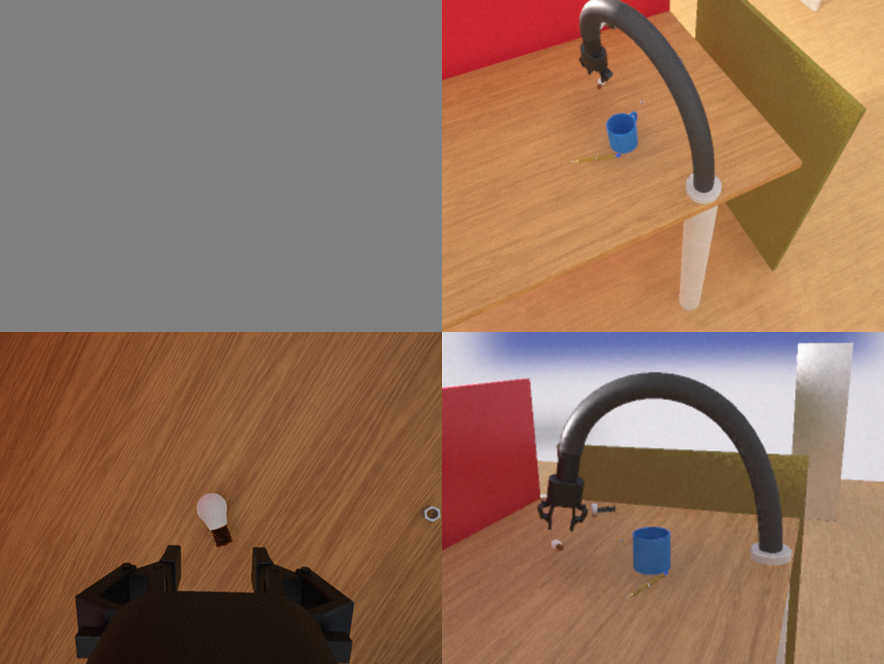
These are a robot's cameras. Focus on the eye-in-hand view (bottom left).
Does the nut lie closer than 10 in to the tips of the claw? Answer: Yes.
